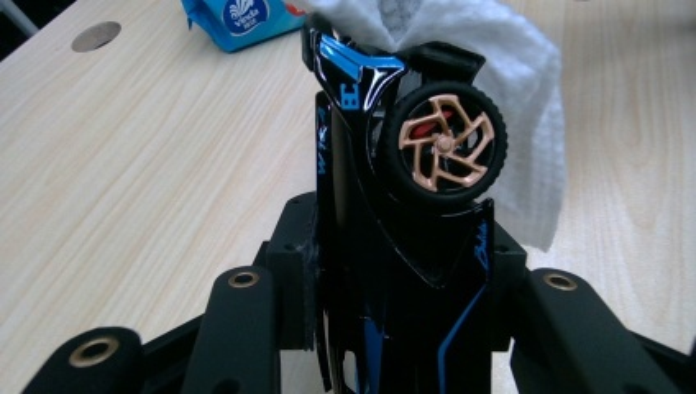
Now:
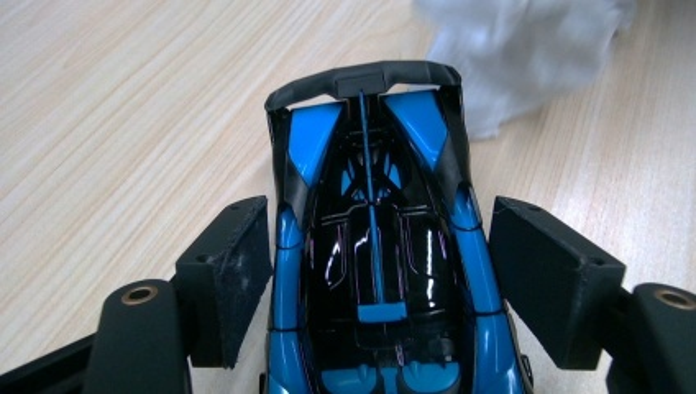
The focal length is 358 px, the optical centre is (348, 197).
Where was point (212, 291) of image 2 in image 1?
on the gripper
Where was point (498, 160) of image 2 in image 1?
hidden
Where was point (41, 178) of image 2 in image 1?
[39, 293]
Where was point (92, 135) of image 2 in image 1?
[81, 247]
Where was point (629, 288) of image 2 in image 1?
hidden
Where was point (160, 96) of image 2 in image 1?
[137, 204]
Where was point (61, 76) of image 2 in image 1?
[44, 192]
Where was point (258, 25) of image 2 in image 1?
[216, 129]
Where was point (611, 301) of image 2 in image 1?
on the gripper
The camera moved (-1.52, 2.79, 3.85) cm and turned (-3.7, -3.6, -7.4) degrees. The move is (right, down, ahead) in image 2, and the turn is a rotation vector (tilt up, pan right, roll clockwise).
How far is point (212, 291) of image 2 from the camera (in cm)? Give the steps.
Same point in image 1: it moves with the camera, so can't triangulate
Estimated depth ~ 6.5 cm
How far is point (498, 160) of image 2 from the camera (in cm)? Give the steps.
Same point in image 1: hidden, so can't triangulate
Estimated depth ~ 14.1 cm
